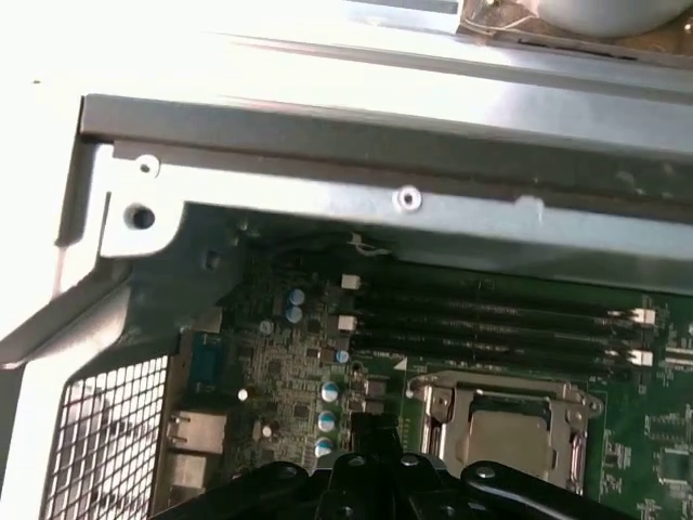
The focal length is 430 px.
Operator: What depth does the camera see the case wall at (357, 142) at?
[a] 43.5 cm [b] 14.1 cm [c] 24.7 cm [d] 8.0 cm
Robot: [d]
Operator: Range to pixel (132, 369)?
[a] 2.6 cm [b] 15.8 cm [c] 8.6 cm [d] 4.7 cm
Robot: [b]
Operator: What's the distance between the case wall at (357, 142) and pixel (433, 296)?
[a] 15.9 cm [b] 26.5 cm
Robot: [a]
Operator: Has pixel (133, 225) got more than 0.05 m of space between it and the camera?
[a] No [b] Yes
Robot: [b]
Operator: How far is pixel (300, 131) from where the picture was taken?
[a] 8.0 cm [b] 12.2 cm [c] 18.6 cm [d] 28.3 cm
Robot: [a]
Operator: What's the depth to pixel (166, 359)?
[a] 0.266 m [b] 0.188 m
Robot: [b]
